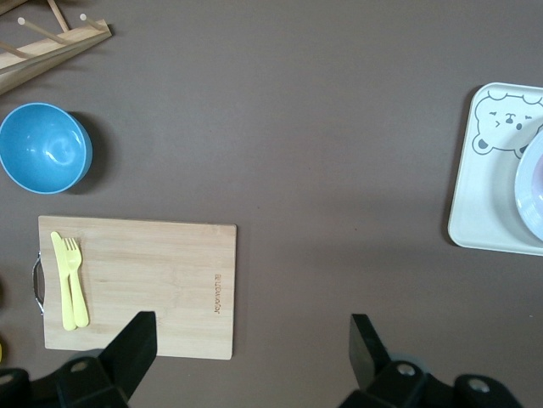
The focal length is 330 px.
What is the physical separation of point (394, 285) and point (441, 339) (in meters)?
0.134

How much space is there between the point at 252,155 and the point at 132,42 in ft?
0.853

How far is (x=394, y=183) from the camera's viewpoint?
546 millimetres

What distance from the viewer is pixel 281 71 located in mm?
524

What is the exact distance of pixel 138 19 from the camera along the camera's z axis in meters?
0.516

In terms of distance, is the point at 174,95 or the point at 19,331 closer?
the point at 174,95

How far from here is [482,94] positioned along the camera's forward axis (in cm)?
52.4

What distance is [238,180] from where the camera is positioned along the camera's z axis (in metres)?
0.547

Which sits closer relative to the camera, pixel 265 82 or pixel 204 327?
pixel 265 82

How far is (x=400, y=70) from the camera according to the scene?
0.523 meters

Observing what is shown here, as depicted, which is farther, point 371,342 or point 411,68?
point 411,68

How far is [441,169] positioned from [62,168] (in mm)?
623

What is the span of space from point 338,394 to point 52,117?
67.1cm

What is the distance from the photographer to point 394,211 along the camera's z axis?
55.1 centimetres

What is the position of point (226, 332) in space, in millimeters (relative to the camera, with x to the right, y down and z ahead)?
(-83, 217, 569)

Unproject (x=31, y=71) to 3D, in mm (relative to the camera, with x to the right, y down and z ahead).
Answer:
(-383, -214, 515)

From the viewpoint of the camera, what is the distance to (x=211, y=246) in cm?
54.8

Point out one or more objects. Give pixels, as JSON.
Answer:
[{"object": "plate", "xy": [533, 201]}]
